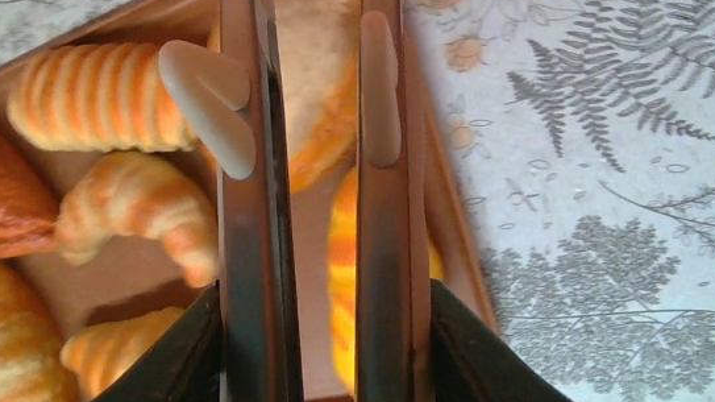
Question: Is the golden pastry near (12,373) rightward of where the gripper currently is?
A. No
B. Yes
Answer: A.

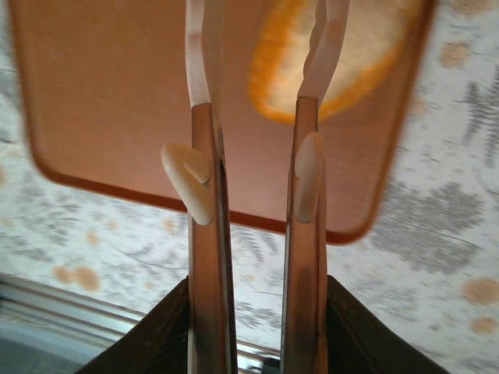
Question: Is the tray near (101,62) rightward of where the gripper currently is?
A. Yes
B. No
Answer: B.

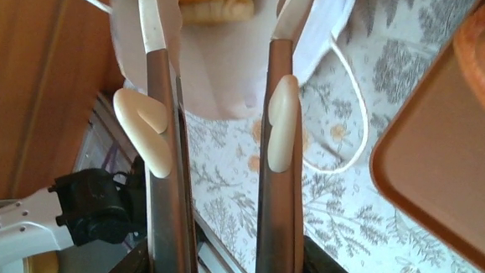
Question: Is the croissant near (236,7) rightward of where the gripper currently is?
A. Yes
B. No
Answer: A.

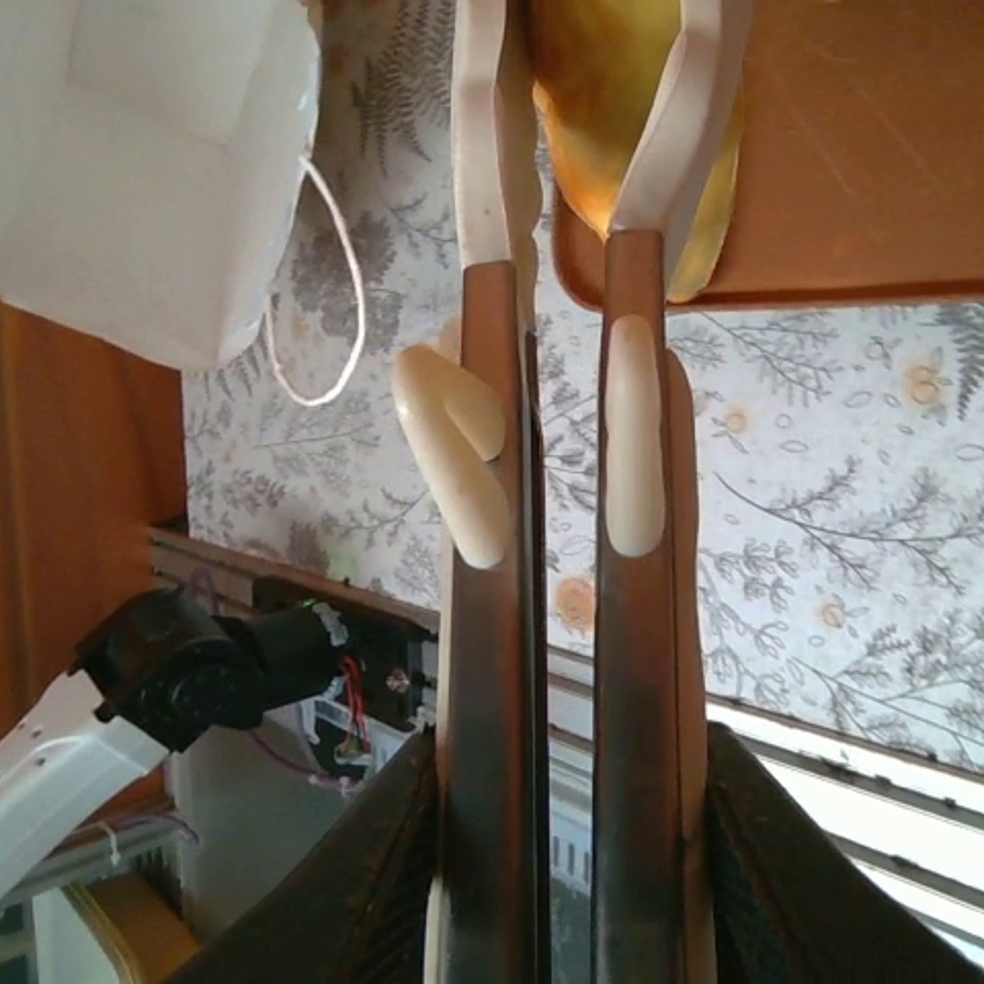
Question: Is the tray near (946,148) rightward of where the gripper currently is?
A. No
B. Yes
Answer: B.

